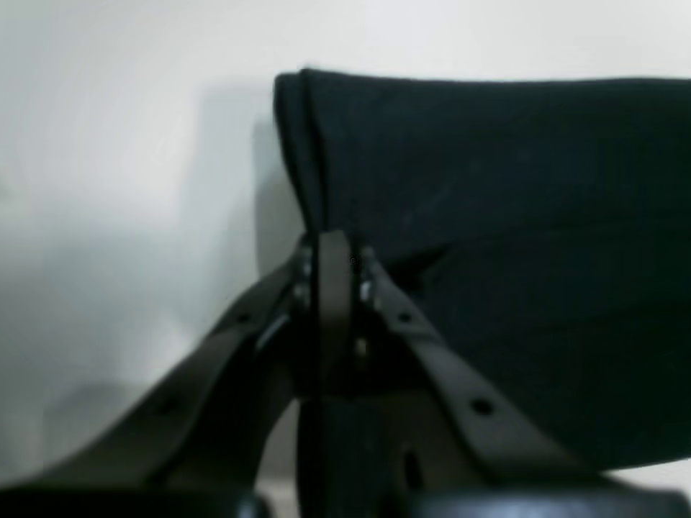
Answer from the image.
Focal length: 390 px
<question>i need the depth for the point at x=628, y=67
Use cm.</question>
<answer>Estimated at 18.2 cm.</answer>
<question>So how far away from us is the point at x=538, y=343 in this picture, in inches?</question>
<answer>6.2 in.</answer>
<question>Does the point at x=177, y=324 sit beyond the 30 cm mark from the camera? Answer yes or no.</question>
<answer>no</answer>
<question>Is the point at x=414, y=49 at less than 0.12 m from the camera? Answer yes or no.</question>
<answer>no</answer>
